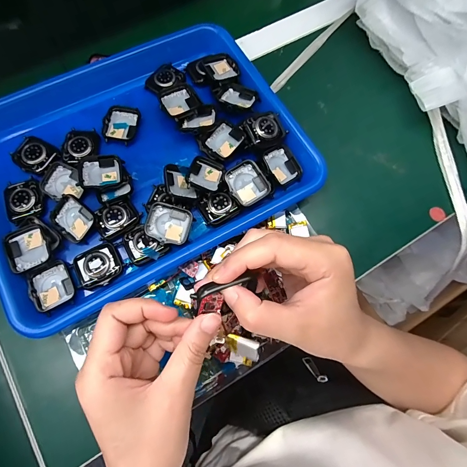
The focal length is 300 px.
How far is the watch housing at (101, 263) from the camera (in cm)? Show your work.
Edges: (78, 277), (119, 257)
Actual span ≈ 4.3 cm
Span in pixels = √((119 − 78)² + (277 − 257)²) = 46 px
Depth = focal length × actual span / span in pixels = 300 × 4.3 / 46 = 28.0 cm
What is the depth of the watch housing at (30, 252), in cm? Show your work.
Edges: (6, 253), (48, 239)
Actual span ≈ 4.2 cm
Span in pixels = √((48 − 6)² + (253 − 239)²) = 44 px
Depth = focal length × actual span / span in pixels = 300 × 4.2 / 44 = 28.6 cm
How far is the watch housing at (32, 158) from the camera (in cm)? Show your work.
Edges: (21, 143), (48, 166)
Actual span ≈ 3.8 cm
Span in pixels = √((48 − 21)² + (166 − 143)²) = 35 px
Depth = focal length × actual span / span in pixels = 300 × 3.8 / 35 = 32.6 cm
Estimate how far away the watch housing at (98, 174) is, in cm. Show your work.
Edges: (79, 172), (123, 172)
Actual span ≈ 4.6 cm
Span in pixels = 123 − 79 = 44 px
Depth = focal length × actual span / span in pixels = 300 × 4.6 / 44 = 31.4 cm
